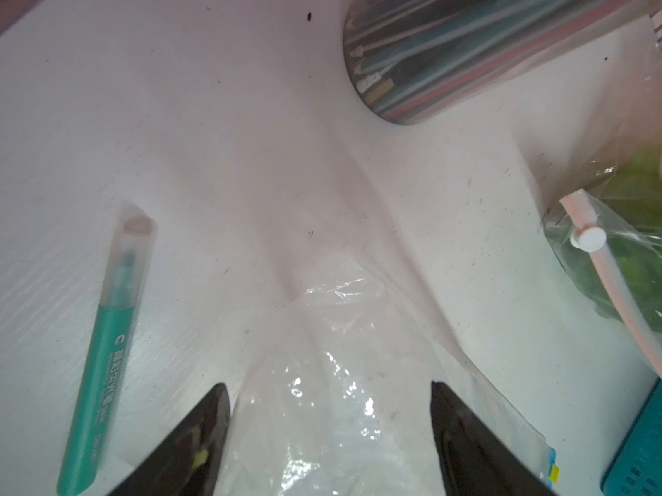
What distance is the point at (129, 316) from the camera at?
Estimated at 14.2 cm.
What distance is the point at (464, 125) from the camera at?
Estimated at 20.4 cm.
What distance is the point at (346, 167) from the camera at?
Estimated at 17.8 cm.
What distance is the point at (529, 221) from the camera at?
Estimated at 23.7 cm.
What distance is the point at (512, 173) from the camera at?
Estimated at 22.5 cm.
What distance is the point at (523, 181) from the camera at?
Estimated at 23.0 cm.
